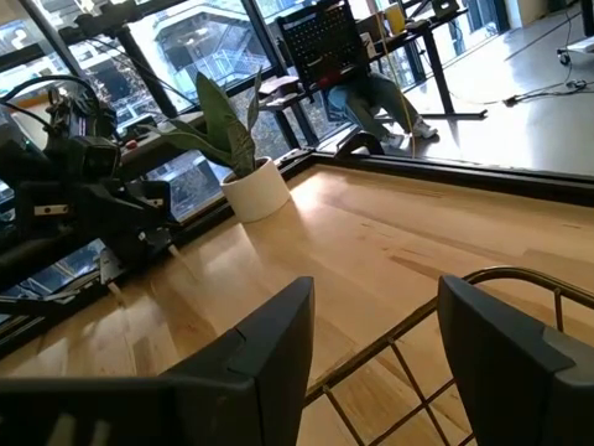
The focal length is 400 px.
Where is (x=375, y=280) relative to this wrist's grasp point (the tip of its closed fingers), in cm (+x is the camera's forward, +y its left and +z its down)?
(28.0, -5.5, 3.7)

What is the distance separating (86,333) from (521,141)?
2.588 meters

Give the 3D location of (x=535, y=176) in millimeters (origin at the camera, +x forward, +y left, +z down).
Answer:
(383, -241, -47)

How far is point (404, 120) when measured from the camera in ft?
10.146

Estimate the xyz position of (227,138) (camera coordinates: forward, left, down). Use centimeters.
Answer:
(63.2, 10.6, -13.0)

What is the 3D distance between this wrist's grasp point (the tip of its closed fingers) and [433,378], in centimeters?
19.2

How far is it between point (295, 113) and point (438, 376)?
10.533ft

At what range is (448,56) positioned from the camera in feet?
14.027

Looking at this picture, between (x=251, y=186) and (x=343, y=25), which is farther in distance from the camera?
(x=343, y=25)

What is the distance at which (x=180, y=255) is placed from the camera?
2.236ft

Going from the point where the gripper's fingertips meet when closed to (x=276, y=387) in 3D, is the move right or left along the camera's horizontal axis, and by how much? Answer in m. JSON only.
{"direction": "left", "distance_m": 0.025}

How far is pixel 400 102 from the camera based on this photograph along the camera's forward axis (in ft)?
9.746

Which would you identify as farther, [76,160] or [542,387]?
[76,160]

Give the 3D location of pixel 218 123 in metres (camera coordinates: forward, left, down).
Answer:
(0.618, 0.116, -0.150)

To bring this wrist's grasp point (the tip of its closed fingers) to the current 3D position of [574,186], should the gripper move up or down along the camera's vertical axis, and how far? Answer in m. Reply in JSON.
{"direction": "up", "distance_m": 0.053}

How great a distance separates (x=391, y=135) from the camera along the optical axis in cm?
322.7

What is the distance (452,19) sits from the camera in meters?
2.833

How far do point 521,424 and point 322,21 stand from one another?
262.5 cm

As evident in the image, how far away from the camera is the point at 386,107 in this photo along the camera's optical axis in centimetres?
302.8

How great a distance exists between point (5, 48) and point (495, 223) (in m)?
3.094

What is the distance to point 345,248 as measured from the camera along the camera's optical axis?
46.5cm

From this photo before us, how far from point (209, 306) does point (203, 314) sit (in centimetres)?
1.2

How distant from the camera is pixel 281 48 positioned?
7.776 feet

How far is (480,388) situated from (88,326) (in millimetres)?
631

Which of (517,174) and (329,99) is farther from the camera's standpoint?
(329,99)

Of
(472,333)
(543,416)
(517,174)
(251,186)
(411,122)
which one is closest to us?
(543,416)

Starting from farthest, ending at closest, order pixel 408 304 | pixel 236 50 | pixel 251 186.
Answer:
pixel 236 50 > pixel 251 186 > pixel 408 304
